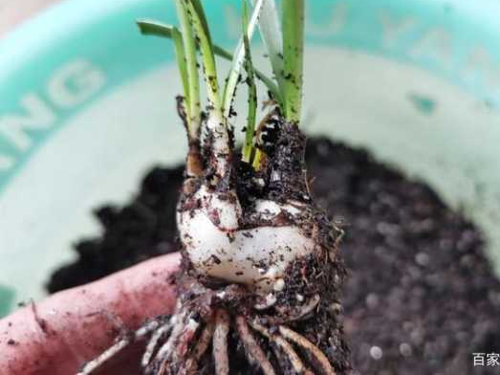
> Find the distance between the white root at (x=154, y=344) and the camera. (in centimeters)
about 24.9 cm
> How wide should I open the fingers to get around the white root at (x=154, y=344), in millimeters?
about 2 mm
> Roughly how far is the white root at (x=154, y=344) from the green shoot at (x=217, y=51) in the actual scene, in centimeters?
about 7.6 cm
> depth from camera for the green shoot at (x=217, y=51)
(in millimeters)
about 239 mm
